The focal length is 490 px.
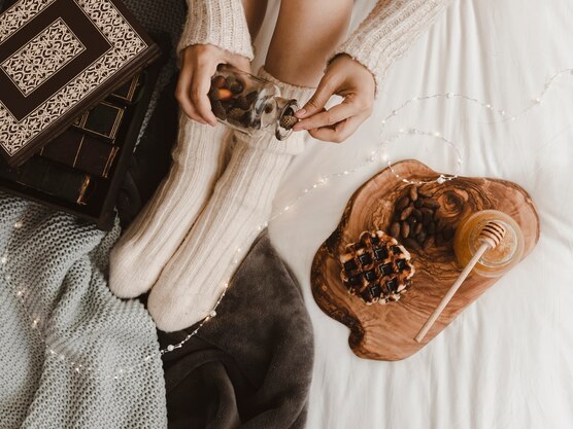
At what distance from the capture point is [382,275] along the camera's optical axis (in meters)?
0.68

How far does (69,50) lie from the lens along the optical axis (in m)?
0.58

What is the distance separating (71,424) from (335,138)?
0.53m

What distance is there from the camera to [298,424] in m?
0.70

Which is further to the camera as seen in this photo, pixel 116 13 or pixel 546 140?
pixel 546 140

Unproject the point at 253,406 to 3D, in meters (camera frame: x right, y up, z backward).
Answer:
(-0.05, -0.29, -0.72)

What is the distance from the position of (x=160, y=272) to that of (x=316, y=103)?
1.21ft

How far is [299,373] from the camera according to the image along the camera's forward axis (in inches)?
27.4

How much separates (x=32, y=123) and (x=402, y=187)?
0.51m

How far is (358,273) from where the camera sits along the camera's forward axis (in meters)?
0.69

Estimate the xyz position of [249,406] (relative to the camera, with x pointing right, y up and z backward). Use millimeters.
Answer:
(-54, -287, -723)

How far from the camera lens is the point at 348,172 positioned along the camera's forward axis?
75cm

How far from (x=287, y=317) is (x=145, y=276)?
22cm

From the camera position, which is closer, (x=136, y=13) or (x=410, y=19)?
(x=410, y=19)

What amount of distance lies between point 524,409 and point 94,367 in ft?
1.96

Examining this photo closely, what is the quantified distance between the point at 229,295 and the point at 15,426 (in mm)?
348

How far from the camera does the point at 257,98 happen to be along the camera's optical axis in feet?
1.82

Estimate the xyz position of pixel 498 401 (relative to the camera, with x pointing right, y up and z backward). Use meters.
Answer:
(0.29, -0.26, -0.67)

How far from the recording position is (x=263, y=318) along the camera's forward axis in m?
0.74

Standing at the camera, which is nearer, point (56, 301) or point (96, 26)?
point (96, 26)

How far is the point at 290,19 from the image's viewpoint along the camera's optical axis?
25.7 inches
